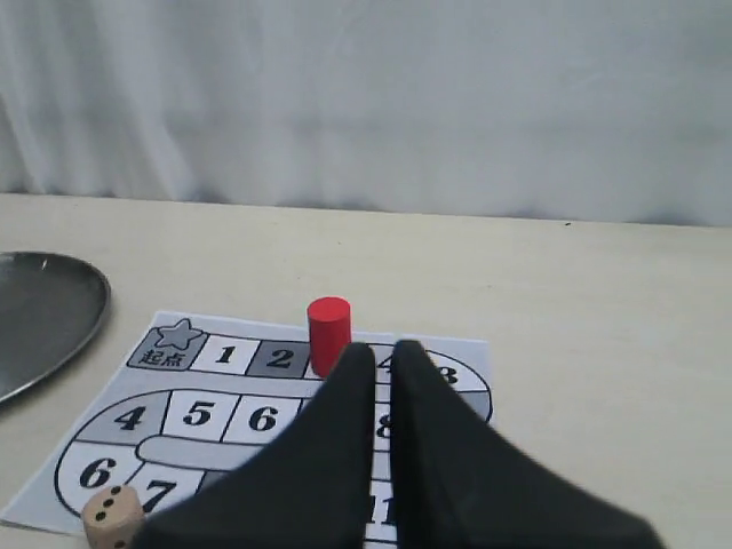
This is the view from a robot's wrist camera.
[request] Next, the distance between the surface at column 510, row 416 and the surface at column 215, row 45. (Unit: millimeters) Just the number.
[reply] 510
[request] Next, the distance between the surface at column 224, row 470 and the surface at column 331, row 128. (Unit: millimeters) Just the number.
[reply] 430
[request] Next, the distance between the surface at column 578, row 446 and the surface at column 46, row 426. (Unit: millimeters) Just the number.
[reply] 372
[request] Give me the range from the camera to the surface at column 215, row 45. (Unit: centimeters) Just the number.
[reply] 64.9
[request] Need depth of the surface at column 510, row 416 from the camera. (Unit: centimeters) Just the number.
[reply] 41.0
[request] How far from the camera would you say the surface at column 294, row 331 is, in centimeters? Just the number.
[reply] 50.1
